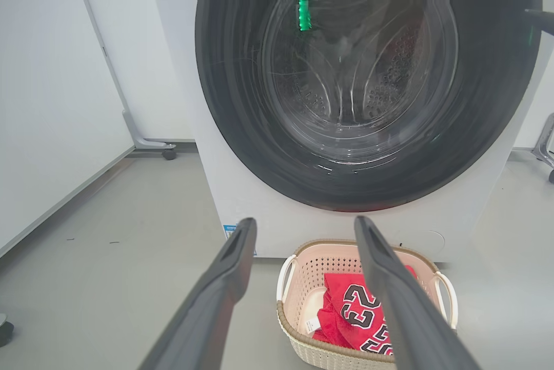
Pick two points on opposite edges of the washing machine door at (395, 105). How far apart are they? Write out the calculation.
Physical size ~ 45.8 cm
Endpoints: (208, 105), (517, 105)
Apparent size = 517 - 208 = 309 px
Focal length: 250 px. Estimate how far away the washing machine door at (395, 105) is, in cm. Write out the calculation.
Depth = focal length * physical size / apparent size = 250 * 45.8 / 309 = 37.1 cm
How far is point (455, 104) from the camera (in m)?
0.37
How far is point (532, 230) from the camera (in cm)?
74.8
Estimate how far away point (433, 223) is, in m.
0.55
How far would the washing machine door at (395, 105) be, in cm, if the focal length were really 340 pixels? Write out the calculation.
Depth = focal length * physical size / apparent size = 340 * 45.8 / 309 = 50.4 cm
